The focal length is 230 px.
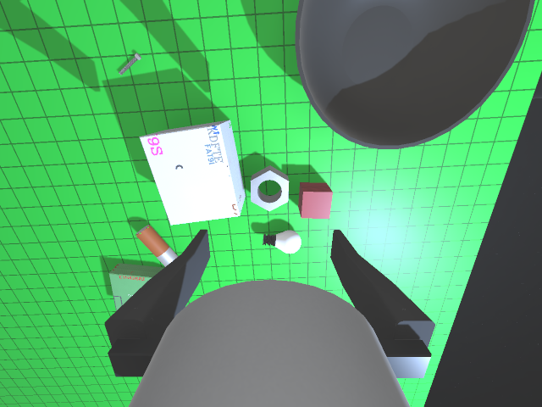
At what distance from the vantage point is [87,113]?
22.9cm

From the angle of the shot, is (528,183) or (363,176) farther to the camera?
(528,183)

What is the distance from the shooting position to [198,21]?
200mm

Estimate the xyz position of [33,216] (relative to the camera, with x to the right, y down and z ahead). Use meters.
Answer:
(-0.276, 0.015, 0.273)

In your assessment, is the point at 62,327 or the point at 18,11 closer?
the point at 18,11

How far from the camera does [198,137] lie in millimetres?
186

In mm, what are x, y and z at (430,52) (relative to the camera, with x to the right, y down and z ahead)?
(137, -129, 201)

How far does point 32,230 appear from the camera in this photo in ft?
0.92

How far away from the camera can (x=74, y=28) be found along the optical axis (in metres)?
0.20

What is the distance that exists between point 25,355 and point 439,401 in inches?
85.98

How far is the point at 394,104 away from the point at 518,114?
13.0 centimetres

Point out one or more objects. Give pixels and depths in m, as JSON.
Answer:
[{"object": "box", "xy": [196, 171], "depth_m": 0.197}, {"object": "block", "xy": [315, 200], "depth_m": 0.233}, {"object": "bulb", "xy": [284, 241], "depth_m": 0.259}, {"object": "bowl", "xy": [405, 64], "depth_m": 0.208}, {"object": "nut", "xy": [269, 199], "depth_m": 0.252}, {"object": "bolt", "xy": [130, 64], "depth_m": 0.209}]

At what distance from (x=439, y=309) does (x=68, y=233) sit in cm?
49.5

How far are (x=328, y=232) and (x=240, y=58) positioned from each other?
203mm

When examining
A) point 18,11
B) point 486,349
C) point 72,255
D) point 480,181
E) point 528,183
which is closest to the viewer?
point 18,11

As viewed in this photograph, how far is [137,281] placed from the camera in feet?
0.93

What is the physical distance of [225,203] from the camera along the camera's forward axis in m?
0.21

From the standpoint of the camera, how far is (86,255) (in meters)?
0.29
